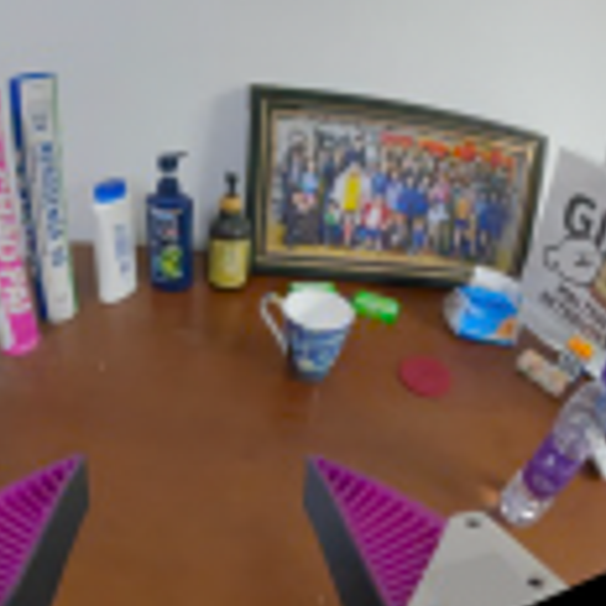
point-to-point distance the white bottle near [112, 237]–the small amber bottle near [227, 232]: 188 mm
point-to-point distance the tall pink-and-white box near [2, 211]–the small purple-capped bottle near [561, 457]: 714 mm
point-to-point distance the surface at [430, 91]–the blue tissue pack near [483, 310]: 425 mm
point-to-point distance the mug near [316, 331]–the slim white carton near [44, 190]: 408 mm
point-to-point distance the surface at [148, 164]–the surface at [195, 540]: 670 mm
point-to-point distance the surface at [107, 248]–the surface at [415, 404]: 528 mm
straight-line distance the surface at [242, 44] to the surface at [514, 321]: 689 mm
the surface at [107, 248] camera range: 672 mm
